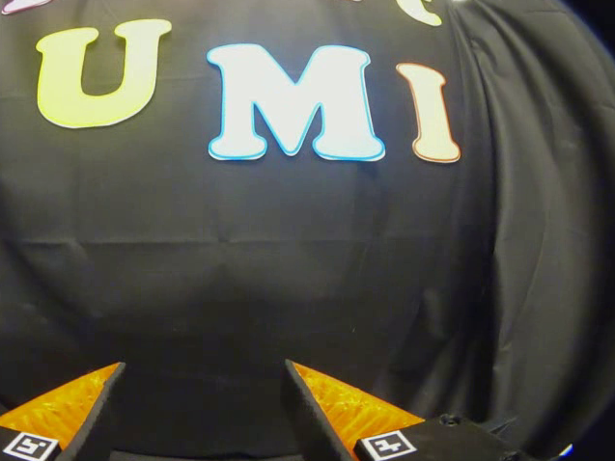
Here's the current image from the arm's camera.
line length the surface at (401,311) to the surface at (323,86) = 65.5 centimetres.
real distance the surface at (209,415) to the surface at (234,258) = 52.2 centimetres.
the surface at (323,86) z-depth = 63.2 centimetres.
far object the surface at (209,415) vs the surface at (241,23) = The surface at (209,415).
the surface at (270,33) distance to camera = 59.8 centimetres.
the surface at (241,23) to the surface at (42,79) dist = 49.3 centimetres.
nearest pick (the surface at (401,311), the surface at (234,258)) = The surface at (234,258).
